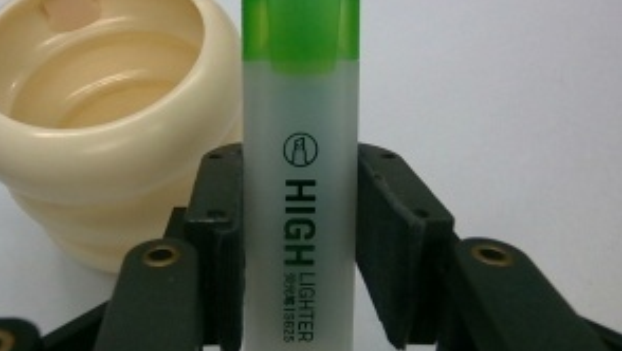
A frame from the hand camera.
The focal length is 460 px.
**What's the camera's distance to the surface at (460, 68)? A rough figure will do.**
30 cm

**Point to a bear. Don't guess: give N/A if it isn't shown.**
N/A

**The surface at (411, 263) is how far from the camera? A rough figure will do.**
8 cm

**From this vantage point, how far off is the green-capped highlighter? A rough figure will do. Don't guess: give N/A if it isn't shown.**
9 cm

